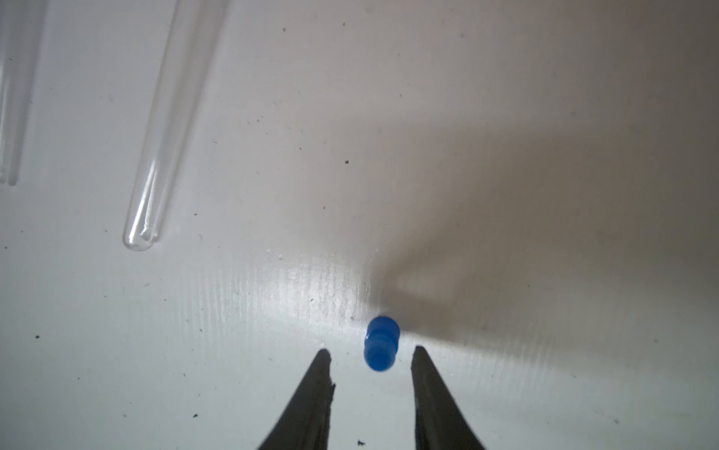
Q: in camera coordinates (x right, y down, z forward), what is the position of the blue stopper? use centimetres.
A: 0.8, 4.8, 11.8
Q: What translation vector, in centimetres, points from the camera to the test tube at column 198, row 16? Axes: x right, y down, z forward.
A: -8.1, -9.1, 12.1
